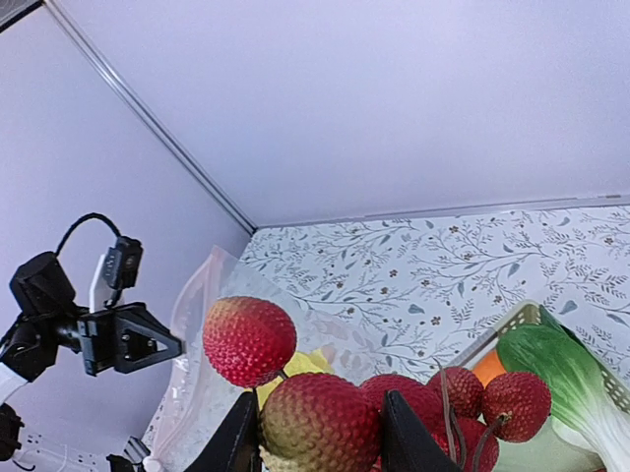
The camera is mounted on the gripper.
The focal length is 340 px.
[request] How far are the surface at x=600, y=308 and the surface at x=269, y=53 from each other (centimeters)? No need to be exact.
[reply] They're about 68 cm apart.
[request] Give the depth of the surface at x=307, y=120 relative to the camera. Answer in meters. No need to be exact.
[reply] That's 0.64 m.
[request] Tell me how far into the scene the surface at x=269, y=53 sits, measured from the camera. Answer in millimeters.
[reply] I'd say 541 mm.
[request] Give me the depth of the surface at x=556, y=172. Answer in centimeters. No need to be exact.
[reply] Maybe 48 cm.
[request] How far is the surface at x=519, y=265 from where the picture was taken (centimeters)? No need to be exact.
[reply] The depth is 49 cm.
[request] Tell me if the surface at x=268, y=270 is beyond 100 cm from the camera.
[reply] No
